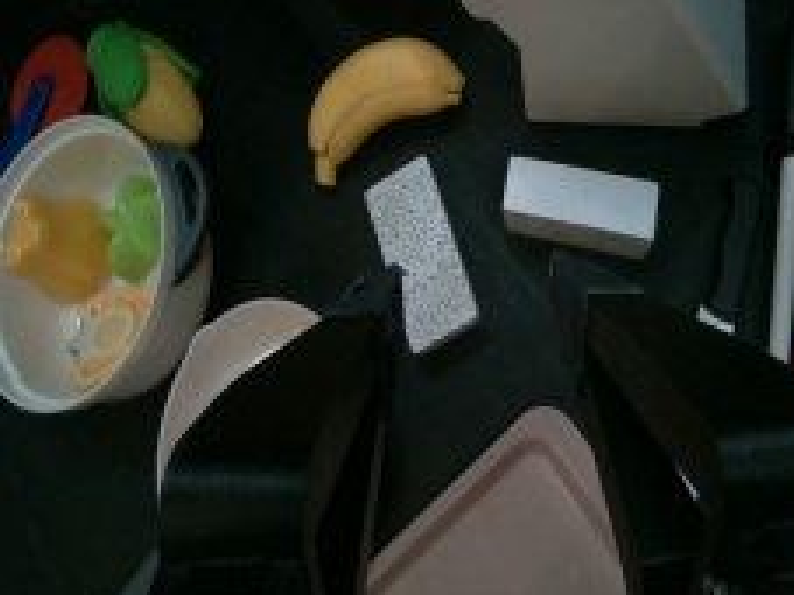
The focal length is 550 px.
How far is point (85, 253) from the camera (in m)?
0.318
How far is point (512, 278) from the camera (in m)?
0.293
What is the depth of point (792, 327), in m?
0.256
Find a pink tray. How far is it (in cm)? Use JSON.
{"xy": [526, 561], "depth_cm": 26.3}
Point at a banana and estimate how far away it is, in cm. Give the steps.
Pixel: (379, 99)
Edge pixels: (308, 142), (443, 54)
Size in the image = sqrt((443 - 308)^2 + (142 - 54)^2) = 161 px
Physical size ≈ 8.6 cm
Depth = focal length * physical size / size in the image = 550 * 8.6 / 161 = 29.4 cm
